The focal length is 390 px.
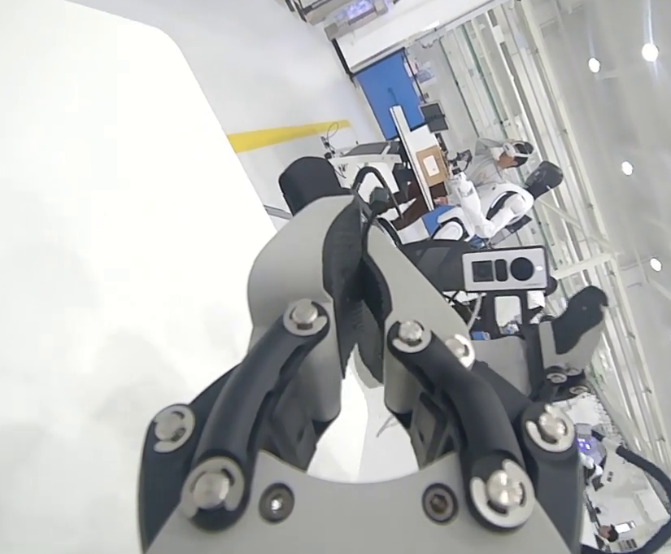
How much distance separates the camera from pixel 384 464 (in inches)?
95.31

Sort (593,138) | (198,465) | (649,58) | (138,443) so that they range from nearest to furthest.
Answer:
(198,465)
(138,443)
(649,58)
(593,138)

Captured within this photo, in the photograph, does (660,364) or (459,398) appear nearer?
(459,398)

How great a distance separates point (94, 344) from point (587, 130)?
21.349 feet

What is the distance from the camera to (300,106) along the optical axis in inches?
122.49

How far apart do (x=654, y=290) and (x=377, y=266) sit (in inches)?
270.31

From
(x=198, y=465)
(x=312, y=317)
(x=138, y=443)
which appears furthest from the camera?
(x=138, y=443)

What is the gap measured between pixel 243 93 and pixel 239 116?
0.264m

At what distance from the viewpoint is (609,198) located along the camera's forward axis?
17.308ft

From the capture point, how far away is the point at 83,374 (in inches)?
9.66

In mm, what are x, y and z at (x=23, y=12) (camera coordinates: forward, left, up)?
(271, 238, 198)

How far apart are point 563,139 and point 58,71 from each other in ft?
21.082

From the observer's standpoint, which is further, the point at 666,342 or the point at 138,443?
the point at 666,342

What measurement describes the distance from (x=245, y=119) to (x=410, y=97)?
3727 mm

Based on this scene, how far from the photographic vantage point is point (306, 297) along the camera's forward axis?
0.326ft

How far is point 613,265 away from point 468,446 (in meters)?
6.712

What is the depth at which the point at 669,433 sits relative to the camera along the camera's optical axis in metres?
5.442

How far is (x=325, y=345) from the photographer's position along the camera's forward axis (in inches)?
3.63

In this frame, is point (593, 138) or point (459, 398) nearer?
point (459, 398)

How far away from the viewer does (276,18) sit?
11.275ft

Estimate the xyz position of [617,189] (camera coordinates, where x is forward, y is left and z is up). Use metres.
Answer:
(5.155, -4.039, 1.232)

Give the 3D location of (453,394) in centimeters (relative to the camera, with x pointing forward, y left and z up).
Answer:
(7.8, -2.3, -2.3)

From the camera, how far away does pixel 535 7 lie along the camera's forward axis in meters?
4.734
